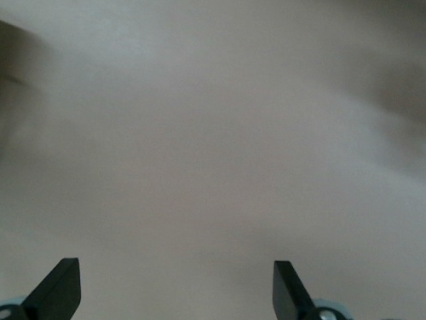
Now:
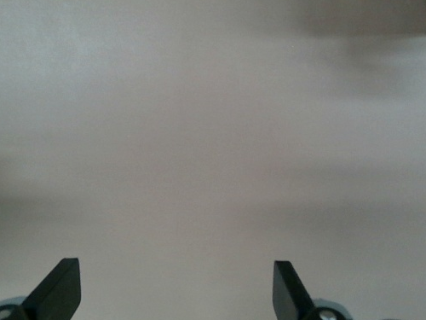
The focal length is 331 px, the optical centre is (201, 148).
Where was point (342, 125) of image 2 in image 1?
[380, 190]
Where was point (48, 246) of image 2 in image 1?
[88, 205]
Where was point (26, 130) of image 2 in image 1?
[113, 98]
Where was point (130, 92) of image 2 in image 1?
[216, 99]
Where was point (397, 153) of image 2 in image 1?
[418, 230]
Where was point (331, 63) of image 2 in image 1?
[389, 135]
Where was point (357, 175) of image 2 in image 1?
[378, 237]
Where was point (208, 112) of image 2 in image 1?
[274, 139]
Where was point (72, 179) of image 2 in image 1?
[135, 154]
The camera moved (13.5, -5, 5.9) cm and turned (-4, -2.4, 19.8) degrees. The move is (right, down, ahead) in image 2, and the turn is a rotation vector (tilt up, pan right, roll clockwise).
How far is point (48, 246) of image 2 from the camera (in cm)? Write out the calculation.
In image 1: (88, 205)
Lens distortion: small
With the camera's turn undone = (88, 205) rotated by (4, 2.4, -19.8) degrees = (126, 213)
Disparity in x = 126 − 48 = 78 px
Pixels from centre = 126 − 201 = -75 px
Depth = (focal length × move right − pixels from centre × move ahead) / disparity = (331 × 13.5 − (-75) × 5.9) / 78 = (4468.5 − (-442.5)) / 78 = 4911 / 78 = 63.0 cm
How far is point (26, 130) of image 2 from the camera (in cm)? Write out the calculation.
In image 1: (113, 98)
Lens distortion: small
With the camera's turn undone = (113, 98) rotated by (4, 2.4, -19.8) degrees = (111, 106)
Disparity in x = 111 − 26 = 85 px
Pixels from centre = 111 − 201 = -90 px
Depth = (focal length × move right − pixels from centre × move ahead) / disparity = (331 × 13.5 − (-90) × 5.9) / 85 = (4468.5 − (-531)) / 85 = 4999.5 / 85 = 58.8 cm
